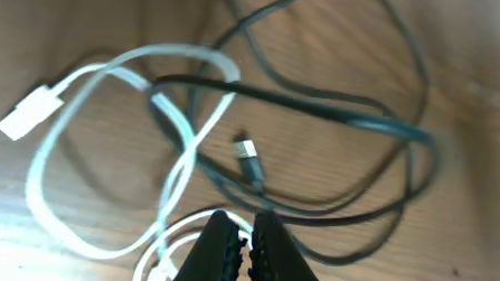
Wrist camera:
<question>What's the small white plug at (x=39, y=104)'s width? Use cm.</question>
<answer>1.4 centimetres.</answer>
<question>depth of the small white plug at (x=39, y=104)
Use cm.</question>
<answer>18.4 centimetres.</answer>
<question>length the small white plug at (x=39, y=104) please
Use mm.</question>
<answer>30 millimetres.</answer>
